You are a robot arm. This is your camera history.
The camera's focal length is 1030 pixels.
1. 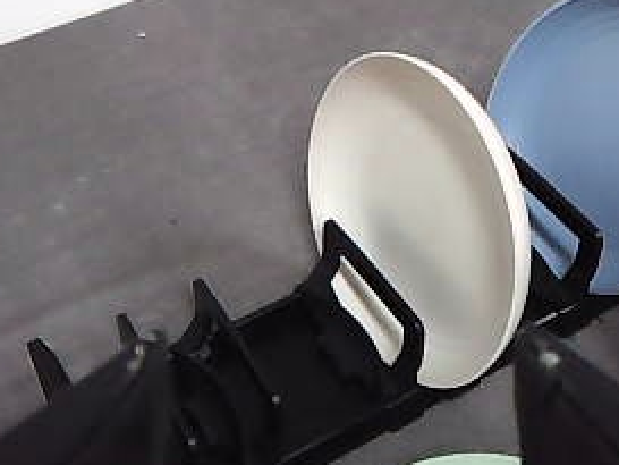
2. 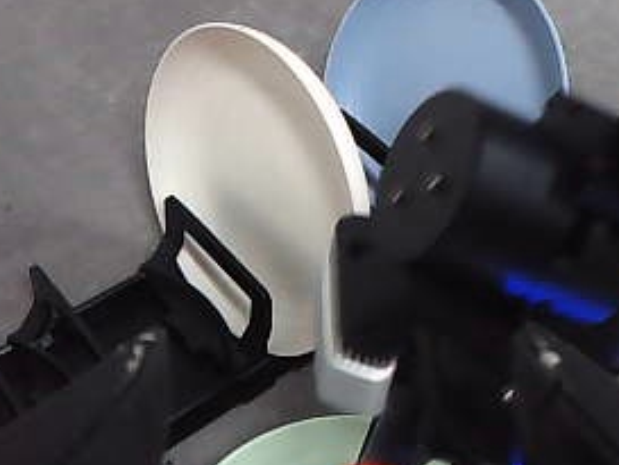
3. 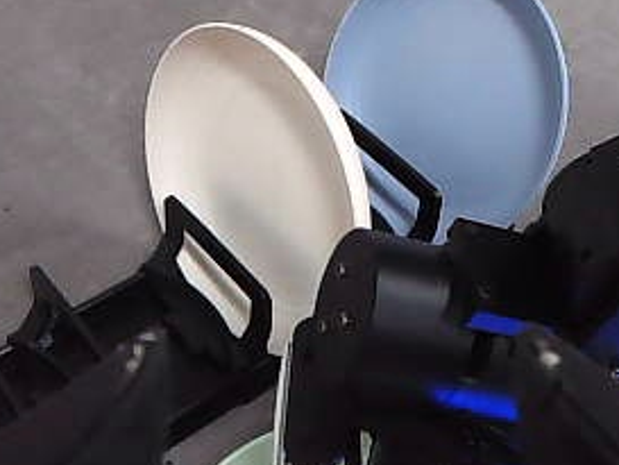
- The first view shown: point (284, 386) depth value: 64.9 cm
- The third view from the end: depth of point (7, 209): 77.8 cm
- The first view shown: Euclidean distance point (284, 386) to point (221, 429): 5.2 cm
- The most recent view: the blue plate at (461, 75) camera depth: 67.2 cm
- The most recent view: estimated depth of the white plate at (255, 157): 61.9 cm
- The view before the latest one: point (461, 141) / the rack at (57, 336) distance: 37.6 cm
